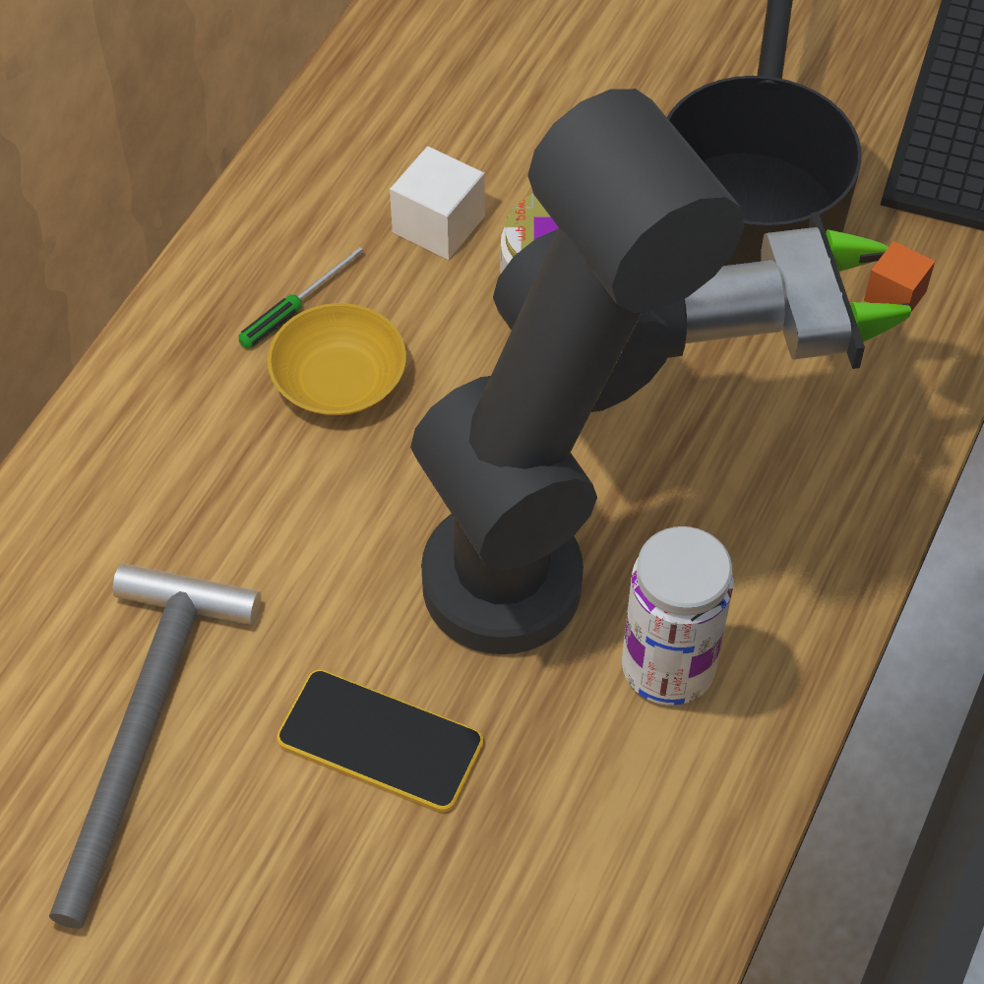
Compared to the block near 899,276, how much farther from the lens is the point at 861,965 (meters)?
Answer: 0.84 m
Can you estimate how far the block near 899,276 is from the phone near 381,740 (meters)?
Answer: 0.51 m
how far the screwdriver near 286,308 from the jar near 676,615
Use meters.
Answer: 0.49 m
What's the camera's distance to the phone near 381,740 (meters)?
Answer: 1.43 m
